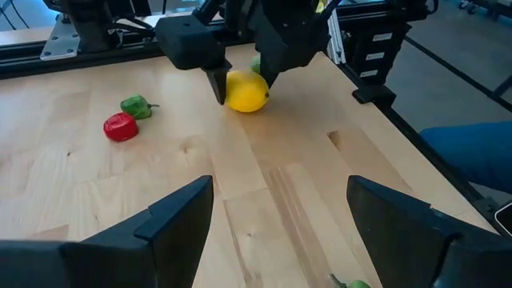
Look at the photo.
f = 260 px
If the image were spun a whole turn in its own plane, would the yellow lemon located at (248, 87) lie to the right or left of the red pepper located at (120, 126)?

right

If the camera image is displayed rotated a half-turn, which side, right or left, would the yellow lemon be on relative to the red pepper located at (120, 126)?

left

